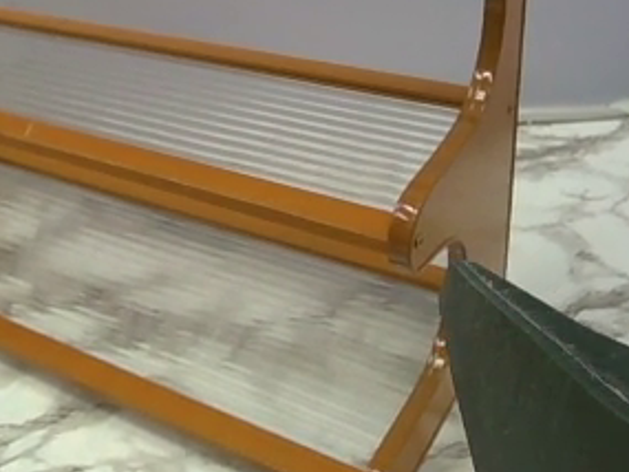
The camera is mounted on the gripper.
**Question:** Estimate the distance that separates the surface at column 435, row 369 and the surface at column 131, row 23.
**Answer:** 43.0 cm

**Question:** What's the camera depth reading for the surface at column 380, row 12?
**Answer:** 73.6 cm

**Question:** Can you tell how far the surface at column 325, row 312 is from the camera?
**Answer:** 58.1 cm

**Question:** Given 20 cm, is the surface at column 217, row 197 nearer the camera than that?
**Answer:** No

